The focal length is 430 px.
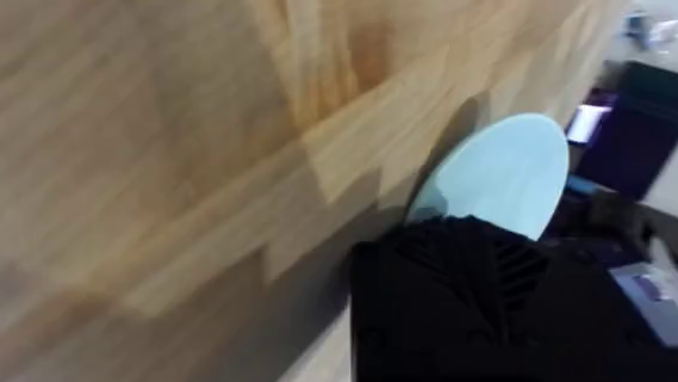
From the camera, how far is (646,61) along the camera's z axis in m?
2.118

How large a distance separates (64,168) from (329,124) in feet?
0.204

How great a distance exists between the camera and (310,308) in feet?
0.478

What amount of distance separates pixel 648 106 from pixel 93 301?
2.679m

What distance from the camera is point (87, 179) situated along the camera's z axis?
0.199 feet

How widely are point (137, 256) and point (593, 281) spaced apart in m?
0.138

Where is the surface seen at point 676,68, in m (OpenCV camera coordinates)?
(1.613, -0.584, 2.069)

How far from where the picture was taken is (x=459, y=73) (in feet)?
0.571

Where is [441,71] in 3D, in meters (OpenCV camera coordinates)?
(0.037, -0.043, 0.156)

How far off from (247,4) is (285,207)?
49 mm

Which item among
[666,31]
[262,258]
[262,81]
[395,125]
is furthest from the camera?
[666,31]

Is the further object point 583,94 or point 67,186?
point 583,94

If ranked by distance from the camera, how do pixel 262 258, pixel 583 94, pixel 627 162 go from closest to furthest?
pixel 262 258 < pixel 583 94 < pixel 627 162

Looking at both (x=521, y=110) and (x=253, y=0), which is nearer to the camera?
(x=253, y=0)

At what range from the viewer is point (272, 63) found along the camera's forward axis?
0.270 ft

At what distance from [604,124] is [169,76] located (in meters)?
2.656

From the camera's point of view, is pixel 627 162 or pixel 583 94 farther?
pixel 627 162

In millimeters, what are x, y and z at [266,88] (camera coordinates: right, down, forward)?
(-14, -20, 83)

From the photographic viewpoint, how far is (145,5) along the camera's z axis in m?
0.058

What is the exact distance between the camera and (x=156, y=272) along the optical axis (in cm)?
7.9

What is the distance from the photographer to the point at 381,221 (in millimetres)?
181

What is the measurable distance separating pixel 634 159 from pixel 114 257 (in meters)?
2.722

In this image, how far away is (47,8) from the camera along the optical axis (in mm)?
49
